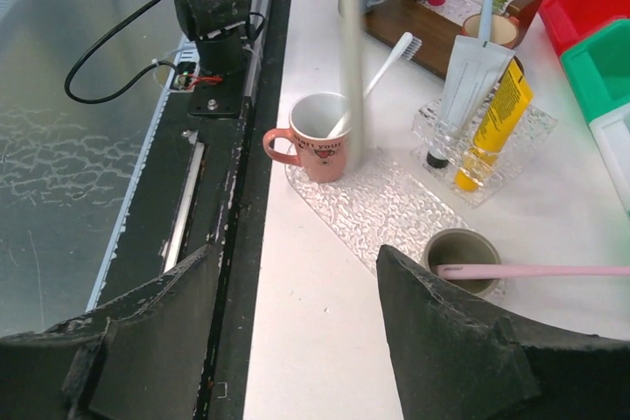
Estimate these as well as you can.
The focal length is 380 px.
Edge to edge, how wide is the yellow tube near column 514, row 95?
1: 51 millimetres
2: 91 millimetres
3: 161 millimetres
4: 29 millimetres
4
